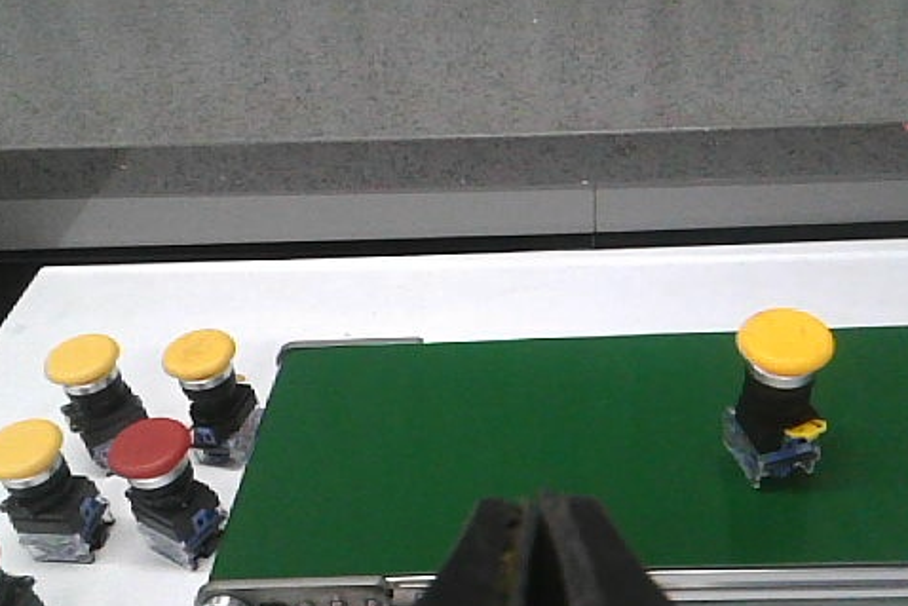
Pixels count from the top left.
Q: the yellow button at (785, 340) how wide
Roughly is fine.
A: 4 centimetres
